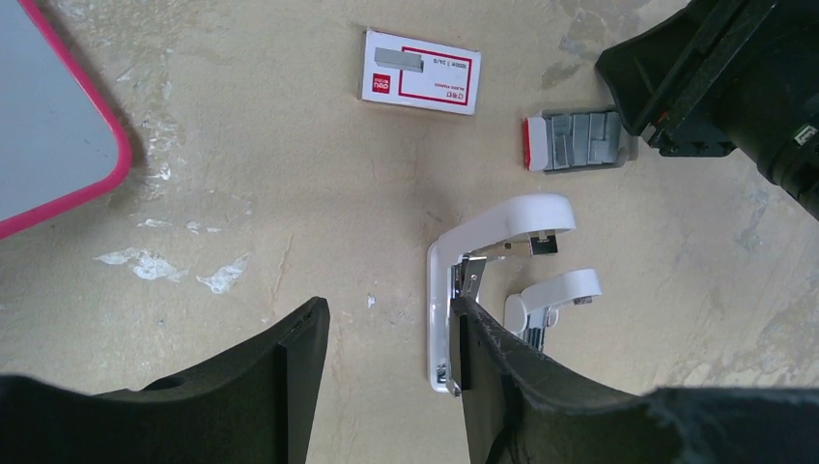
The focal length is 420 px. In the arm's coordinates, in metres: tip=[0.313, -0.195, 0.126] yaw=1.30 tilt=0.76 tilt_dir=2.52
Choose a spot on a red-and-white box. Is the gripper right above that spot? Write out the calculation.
Red-and-white box: pixel (422, 74)
Going straight down, the gripper lands at: (345, 255)
Offset right in the image ~ 0.042 m
Offset up in the image ~ 0.105 m
Image right, in the arm's axes = (cos(yaw), sin(yaw)) = (cos(1.30), sin(1.30)) = (0.267, 0.964)
Image up, in the arm's axes = (-sin(yaw), cos(yaw)) = (-0.964, 0.267)
Move = offset right * image right + offset up * image up = 0.042 * (0.267, 0.964) + 0.105 * (-0.964, 0.267) = (-0.090, 0.069) m
New position = tip + move = (0.313, -0.195) + (-0.090, 0.069) = (0.223, -0.126) m
Distance to move = sqrt((-0.090)**2 + 0.069**2) = 0.113 m
Lined up (within 0.02 m)? 0.113 >= 0.02, so no
